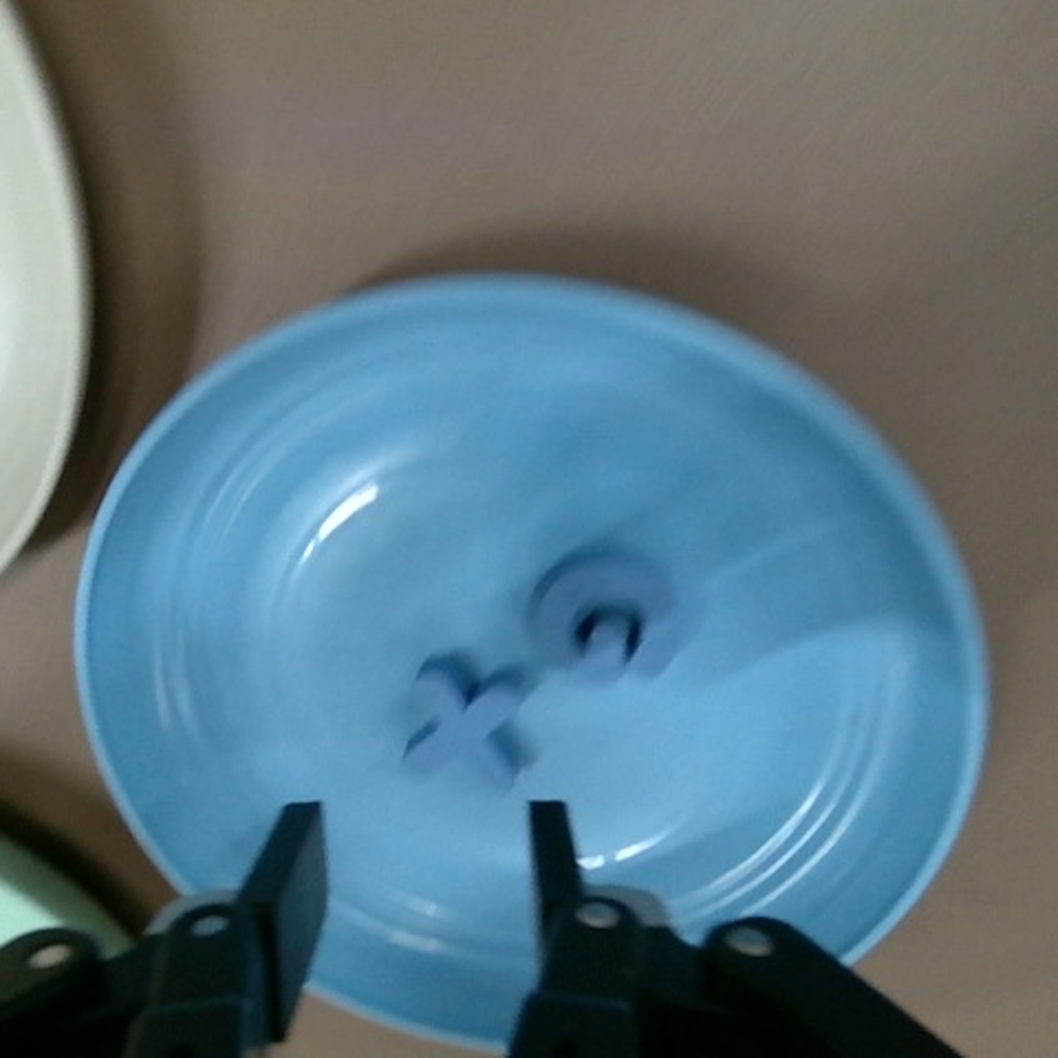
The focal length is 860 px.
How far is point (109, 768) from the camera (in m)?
0.204
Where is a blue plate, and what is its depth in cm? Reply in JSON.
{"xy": [347, 512], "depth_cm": 19.1}
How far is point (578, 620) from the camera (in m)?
0.187
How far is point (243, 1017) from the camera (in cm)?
9.0
